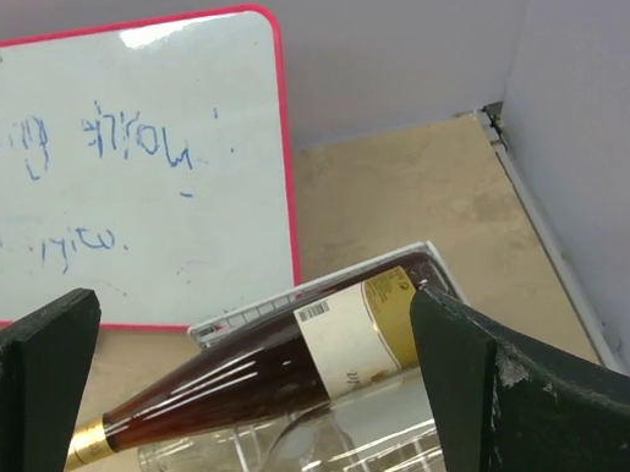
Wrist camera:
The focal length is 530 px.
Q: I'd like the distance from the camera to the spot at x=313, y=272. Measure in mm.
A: ~591 mm
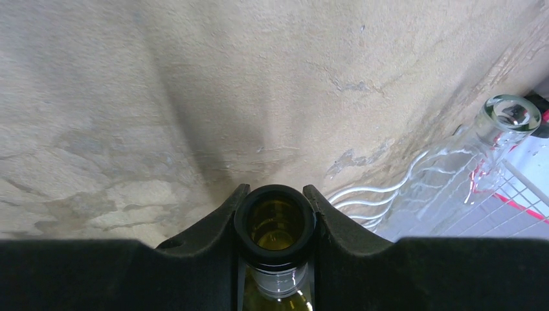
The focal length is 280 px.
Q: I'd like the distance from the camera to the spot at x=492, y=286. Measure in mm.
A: ~31 mm
